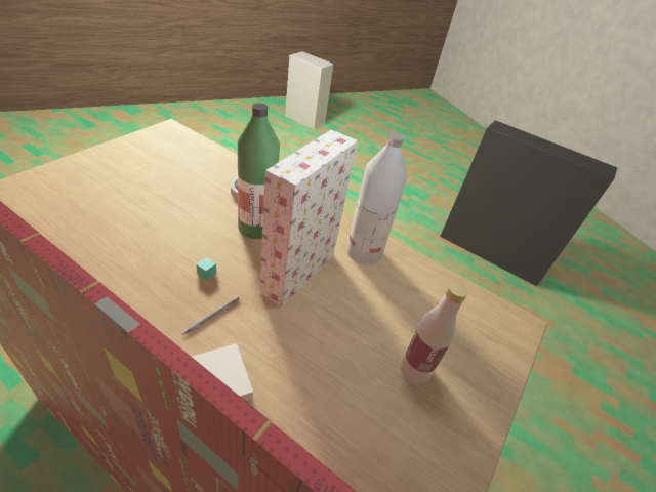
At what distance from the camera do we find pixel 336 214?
34.26 inches

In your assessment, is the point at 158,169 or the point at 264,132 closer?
the point at 264,132

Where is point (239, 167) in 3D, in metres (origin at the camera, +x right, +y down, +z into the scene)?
(-0.188, -0.166, 0.876)

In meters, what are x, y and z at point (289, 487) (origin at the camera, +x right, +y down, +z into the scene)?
(-0.032, 0.203, 0.348)

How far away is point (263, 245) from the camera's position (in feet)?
2.528

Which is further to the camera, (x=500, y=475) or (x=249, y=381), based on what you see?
(x=500, y=475)

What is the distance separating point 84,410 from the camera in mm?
879

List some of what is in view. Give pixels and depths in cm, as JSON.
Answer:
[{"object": "block", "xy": [206, 269], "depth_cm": 85.6}, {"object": "bottle", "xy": [252, 168], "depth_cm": 85.4}, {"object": "pen", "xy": [212, 315], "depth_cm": 80.0}, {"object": "box", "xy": [303, 213], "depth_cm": 72.2}]

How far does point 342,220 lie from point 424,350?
47.2 cm

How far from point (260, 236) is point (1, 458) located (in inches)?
46.44

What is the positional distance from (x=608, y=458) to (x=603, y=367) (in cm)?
45.9

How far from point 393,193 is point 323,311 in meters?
0.280

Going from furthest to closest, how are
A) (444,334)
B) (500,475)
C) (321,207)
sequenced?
(500,475) → (321,207) → (444,334)

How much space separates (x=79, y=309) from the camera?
1.506ft

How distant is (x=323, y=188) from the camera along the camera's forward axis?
2.440ft

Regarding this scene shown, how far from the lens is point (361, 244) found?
93.7cm

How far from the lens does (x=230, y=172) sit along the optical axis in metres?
1.171

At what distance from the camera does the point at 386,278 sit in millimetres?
951
